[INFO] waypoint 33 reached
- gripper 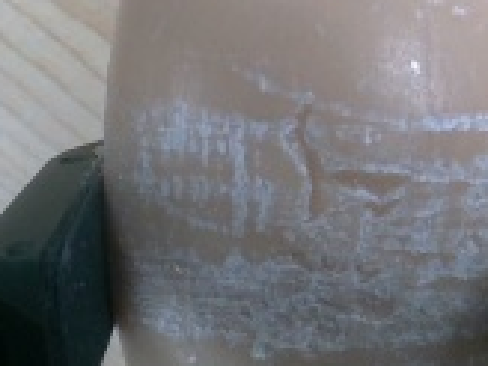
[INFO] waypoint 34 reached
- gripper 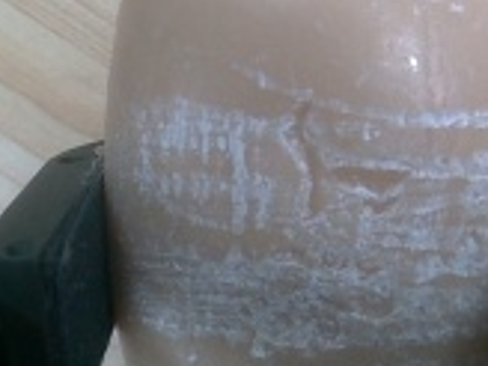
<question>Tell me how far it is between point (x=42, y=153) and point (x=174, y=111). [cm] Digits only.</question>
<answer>11.1</answer>
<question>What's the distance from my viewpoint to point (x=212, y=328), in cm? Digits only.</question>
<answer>8.1</answer>
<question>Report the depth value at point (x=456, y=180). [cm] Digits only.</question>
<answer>7.4</answer>
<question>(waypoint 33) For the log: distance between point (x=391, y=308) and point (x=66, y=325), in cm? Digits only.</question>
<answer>3.7</answer>
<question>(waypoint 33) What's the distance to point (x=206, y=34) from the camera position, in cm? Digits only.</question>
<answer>7.2</answer>
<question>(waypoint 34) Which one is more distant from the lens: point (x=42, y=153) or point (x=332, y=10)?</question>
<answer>point (x=42, y=153)</answer>
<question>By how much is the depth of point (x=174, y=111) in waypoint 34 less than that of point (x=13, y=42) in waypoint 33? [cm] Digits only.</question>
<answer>10.1</answer>
